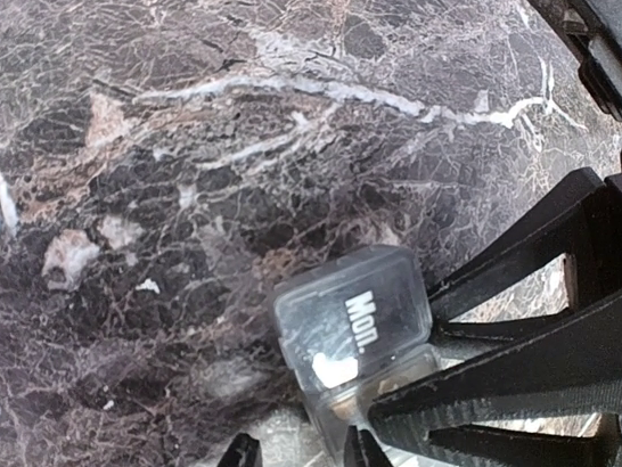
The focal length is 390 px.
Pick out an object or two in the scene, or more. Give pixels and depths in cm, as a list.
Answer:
- white pill (337, 369): 9.1 cm

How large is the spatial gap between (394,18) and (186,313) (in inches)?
4.77

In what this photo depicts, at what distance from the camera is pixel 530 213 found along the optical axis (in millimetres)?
105

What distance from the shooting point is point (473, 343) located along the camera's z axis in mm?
120

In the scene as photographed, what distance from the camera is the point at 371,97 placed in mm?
122

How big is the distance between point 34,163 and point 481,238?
15.2cm

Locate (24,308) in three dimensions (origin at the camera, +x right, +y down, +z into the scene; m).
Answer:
(-0.073, 0.019, 0.080)

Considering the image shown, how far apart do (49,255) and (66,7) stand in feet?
0.225

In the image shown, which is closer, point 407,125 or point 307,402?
point 307,402

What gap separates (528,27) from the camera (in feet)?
0.537

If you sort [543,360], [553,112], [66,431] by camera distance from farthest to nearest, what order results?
1. [553,112]
2. [66,431]
3. [543,360]

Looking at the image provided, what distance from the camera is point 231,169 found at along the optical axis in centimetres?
10.3

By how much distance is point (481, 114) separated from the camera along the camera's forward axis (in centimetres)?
14.4

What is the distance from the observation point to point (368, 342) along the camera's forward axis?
94 millimetres

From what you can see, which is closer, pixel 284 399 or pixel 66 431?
pixel 66 431

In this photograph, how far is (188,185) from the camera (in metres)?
0.098

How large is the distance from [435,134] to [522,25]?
0.328 ft

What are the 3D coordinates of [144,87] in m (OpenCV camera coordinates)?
(-0.044, -0.039, 0.092)
